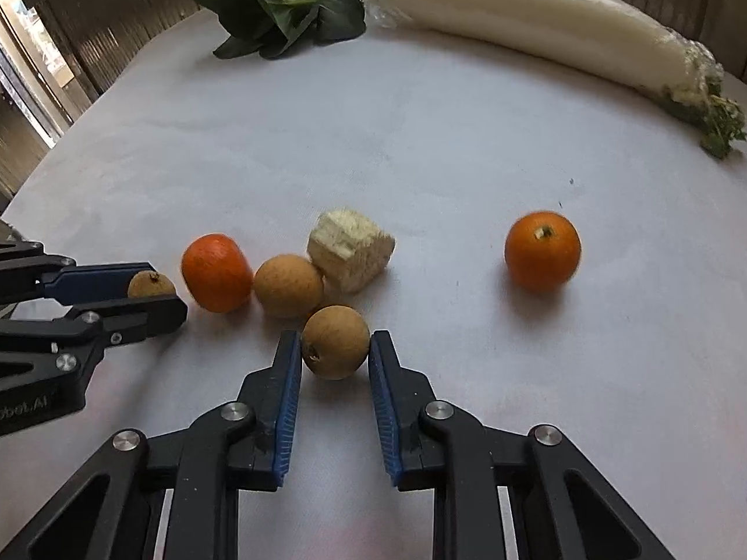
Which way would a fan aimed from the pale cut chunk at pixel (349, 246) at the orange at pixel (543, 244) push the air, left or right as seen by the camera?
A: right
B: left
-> A
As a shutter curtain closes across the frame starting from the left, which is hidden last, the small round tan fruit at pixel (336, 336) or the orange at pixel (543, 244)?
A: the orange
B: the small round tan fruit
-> A
